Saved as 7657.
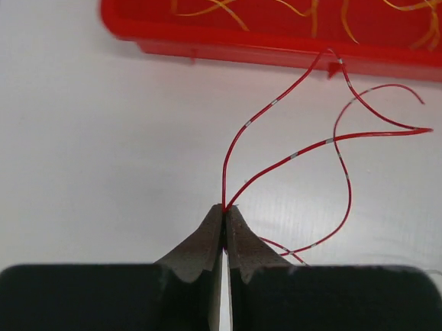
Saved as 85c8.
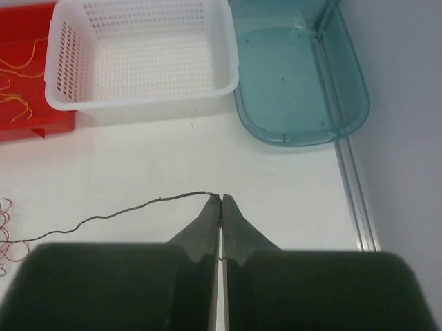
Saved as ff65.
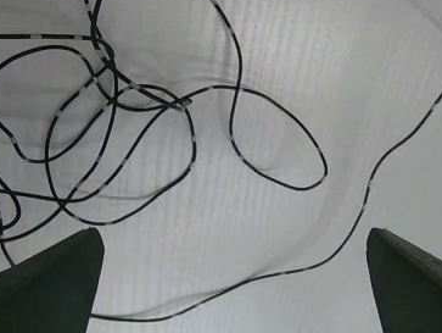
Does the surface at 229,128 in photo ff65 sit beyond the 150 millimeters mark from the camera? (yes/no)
Yes.

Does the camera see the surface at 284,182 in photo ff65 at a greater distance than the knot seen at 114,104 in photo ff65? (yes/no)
Yes.

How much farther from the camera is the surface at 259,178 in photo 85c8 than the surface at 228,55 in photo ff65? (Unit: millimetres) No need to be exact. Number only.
336

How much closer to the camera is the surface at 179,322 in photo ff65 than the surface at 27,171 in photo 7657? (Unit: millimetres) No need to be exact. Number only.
69

